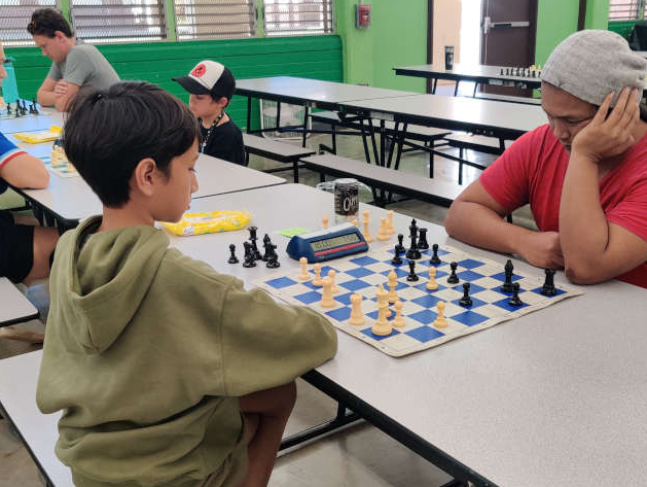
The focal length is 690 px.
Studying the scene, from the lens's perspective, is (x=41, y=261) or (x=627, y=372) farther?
(x=41, y=261)

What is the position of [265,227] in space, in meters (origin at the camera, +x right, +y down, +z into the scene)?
(-0.18, -0.05, 2.19)

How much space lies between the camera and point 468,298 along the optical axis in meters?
1.53

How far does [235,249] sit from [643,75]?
113 centimetres

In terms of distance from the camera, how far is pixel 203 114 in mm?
3444

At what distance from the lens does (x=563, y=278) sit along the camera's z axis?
5.53 ft

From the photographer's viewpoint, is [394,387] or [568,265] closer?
[394,387]

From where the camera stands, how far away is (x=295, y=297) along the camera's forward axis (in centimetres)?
161

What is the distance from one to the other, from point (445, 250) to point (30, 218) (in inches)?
155

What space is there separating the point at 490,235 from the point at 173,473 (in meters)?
1.03

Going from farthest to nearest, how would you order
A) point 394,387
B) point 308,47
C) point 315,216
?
point 308,47, point 315,216, point 394,387

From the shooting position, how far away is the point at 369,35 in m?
8.60

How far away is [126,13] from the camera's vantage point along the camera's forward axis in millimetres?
7270

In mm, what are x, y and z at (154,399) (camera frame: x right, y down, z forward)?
(-285, 265, 1191)

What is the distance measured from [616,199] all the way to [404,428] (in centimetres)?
93

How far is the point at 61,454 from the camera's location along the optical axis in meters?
1.28

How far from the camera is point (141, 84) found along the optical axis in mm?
1304

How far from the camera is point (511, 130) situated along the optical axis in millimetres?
3957

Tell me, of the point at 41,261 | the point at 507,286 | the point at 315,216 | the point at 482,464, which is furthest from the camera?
the point at 41,261

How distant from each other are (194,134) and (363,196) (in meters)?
4.35

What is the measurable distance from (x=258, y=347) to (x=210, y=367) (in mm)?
90

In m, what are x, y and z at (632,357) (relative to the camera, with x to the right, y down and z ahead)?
(0.59, 0.22, 1.28)

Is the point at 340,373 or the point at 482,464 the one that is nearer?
the point at 482,464
